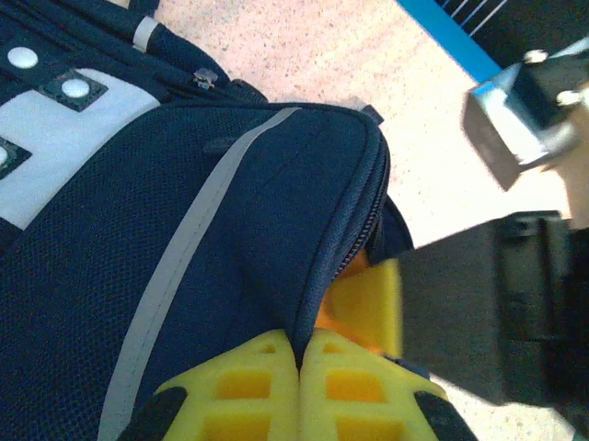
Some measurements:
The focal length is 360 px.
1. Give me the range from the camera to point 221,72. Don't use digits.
two hundred eighty-nine millimetres
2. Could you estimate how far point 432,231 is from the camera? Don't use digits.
three hundred seventy millimetres
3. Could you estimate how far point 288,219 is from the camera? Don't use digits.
one hundred eleven millimetres
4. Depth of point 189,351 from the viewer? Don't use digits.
one hundred twenty-one millimetres
